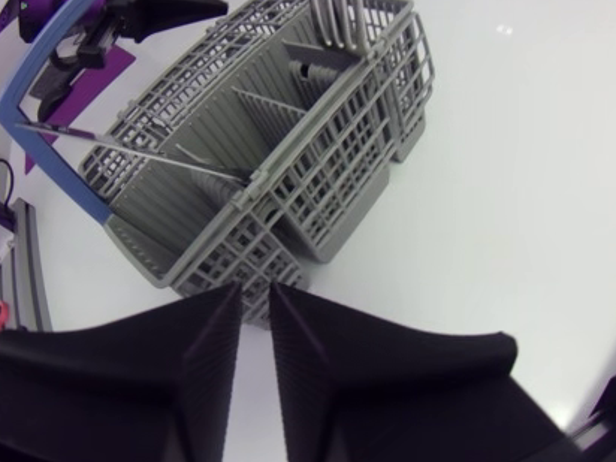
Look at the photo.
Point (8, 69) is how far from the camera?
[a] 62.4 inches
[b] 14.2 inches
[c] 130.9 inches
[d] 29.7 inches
[a] 62.4 inches
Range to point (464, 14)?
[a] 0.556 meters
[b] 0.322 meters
[b] 0.322 meters
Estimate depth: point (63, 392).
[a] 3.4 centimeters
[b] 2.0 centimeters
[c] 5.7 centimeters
[a] 3.4 centimeters
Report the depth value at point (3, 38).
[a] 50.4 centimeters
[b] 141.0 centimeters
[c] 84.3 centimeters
[b] 141.0 centimeters
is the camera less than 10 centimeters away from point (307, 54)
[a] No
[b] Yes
[a] No
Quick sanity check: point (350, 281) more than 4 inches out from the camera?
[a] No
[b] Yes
[b] Yes
